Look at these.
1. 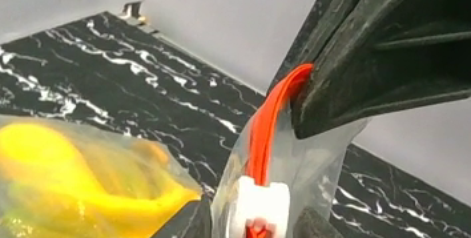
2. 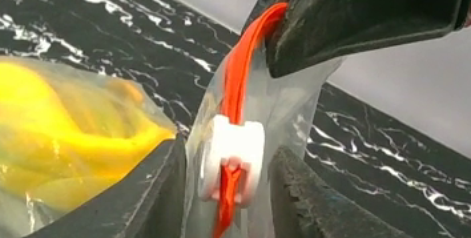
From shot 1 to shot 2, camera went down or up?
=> Down.
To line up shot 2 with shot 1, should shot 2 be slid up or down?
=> Down.
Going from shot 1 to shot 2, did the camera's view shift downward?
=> Yes.
